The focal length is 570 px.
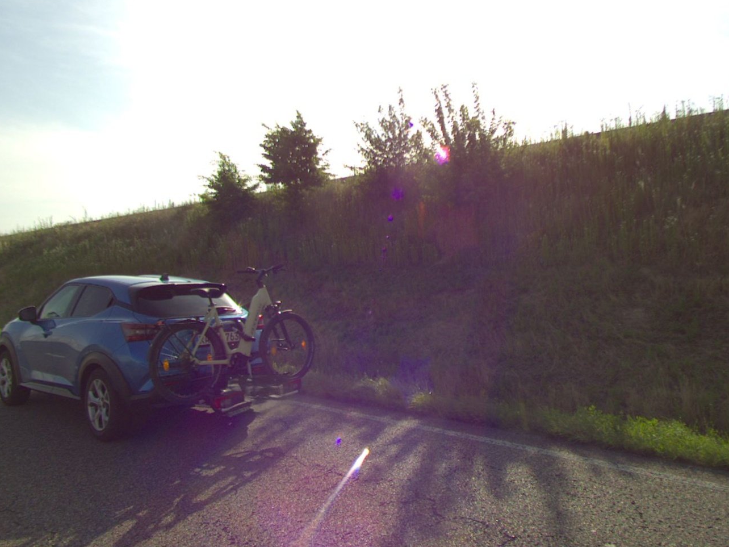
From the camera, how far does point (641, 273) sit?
30.3 ft

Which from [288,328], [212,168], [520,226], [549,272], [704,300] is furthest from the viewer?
[212,168]

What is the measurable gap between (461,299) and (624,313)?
3.07 meters

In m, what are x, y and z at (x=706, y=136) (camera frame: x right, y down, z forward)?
(6.88, -2.67, 11.35)

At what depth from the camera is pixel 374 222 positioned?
52.1 feet

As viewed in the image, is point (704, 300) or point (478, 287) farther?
point (478, 287)

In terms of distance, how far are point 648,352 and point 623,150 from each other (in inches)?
260

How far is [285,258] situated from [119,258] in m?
10.5

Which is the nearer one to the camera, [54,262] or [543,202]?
[543,202]

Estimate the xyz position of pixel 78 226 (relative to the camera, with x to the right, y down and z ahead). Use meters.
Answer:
(-17.48, -2.79, 34.83)

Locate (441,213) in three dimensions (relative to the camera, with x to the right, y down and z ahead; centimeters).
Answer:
(193, -146, 1413)

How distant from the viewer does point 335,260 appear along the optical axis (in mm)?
14656

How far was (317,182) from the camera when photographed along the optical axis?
61.4 feet

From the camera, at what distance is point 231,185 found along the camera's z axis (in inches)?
819

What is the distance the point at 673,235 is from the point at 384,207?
26.7ft

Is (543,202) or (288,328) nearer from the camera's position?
(288,328)

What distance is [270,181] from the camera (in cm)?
1820

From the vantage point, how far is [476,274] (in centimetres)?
1153

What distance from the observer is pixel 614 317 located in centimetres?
864

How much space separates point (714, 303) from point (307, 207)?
41.6 feet

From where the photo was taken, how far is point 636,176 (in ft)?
39.1

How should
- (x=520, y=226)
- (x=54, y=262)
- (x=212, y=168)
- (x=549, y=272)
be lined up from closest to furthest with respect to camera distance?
(x=549, y=272) < (x=520, y=226) < (x=212, y=168) < (x=54, y=262)

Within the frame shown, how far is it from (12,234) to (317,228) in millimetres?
34956
